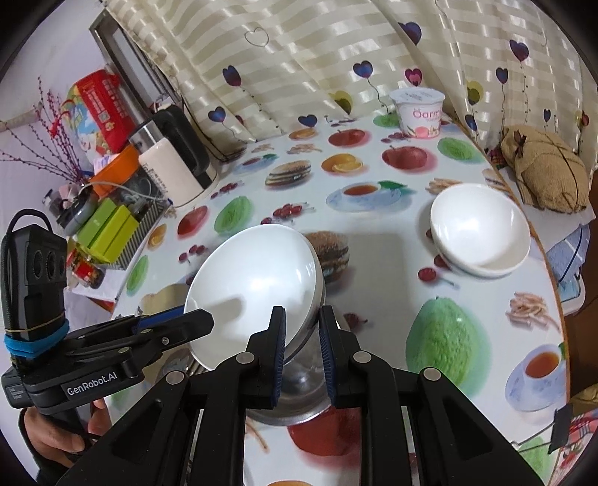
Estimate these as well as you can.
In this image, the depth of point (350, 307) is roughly 23.1 centimeters.
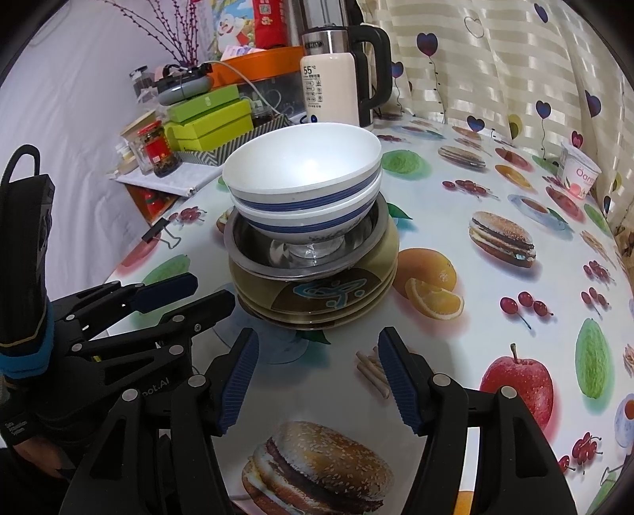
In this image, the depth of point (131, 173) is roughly 60.7 centimeters.
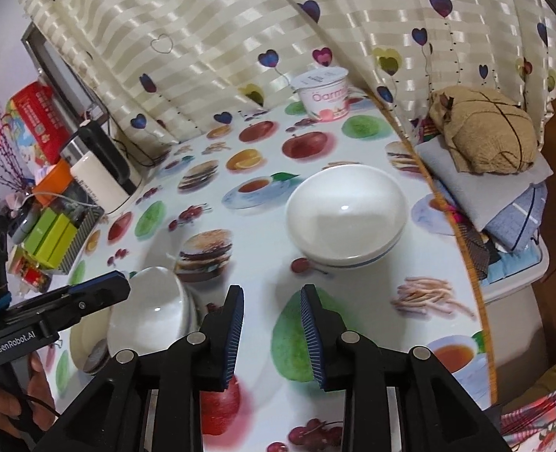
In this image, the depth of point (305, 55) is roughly 44.5 centimeters.
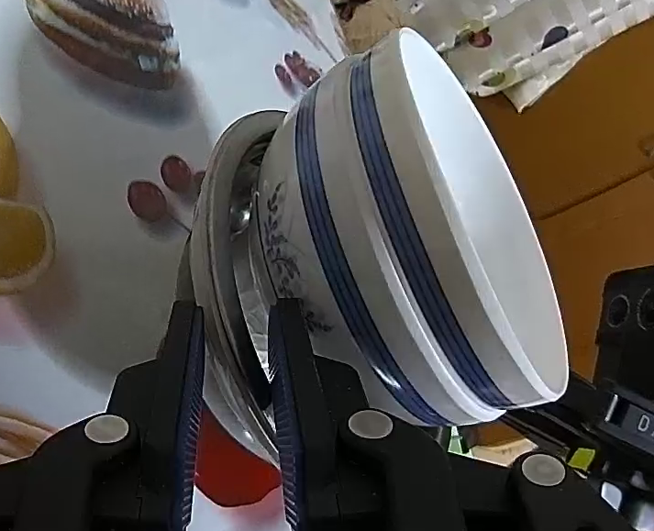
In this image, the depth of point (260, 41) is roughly 35.2 centimeters.
